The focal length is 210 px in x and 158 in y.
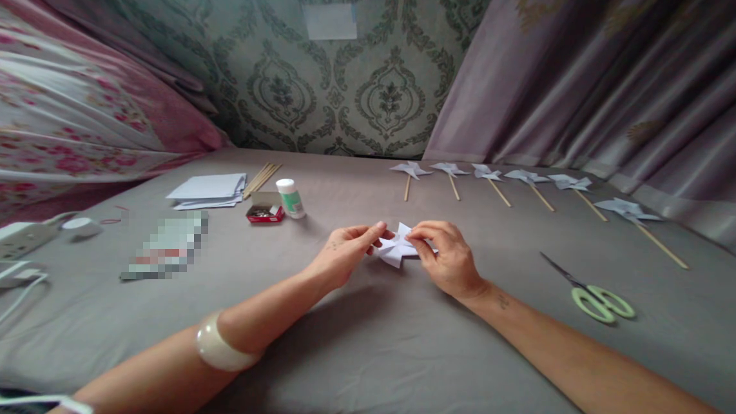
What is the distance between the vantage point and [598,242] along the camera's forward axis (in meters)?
0.374

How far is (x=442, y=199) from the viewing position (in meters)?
0.478

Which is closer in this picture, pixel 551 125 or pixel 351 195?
pixel 351 195

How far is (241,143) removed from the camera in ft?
2.886

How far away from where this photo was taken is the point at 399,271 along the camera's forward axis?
30.0 centimetres

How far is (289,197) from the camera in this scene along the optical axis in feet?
1.184

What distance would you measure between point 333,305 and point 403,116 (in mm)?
731

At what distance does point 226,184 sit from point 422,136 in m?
0.630

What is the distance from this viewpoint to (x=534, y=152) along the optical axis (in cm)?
64.6

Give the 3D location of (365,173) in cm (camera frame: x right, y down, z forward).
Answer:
(-0.4, -12.0, 57.4)

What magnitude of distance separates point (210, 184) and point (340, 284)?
0.442 m

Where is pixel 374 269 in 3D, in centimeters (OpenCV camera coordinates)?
(1.1, 12.3, 30.4)

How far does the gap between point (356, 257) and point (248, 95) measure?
32.27 inches

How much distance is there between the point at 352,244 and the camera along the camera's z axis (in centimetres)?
24.4

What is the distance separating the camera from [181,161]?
625 mm

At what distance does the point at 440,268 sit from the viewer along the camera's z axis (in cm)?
23.9

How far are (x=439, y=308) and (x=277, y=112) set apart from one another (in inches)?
34.39

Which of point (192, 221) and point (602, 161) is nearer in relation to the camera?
point (192, 221)

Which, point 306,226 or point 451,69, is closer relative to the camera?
point 306,226

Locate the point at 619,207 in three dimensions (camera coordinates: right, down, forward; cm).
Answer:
(60.1, 0.1, 46.4)

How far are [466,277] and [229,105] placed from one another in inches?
38.04
